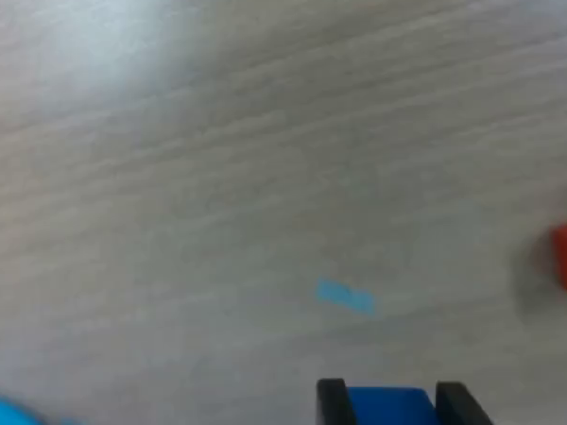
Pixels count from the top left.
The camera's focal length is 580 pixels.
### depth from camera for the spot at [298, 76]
about 0.20 metres

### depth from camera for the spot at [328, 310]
about 0.22 metres

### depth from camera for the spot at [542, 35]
about 0.20 metres

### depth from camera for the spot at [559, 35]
about 0.20 metres

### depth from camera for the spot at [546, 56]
about 0.20 metres

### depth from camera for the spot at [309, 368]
about 0.23 metres

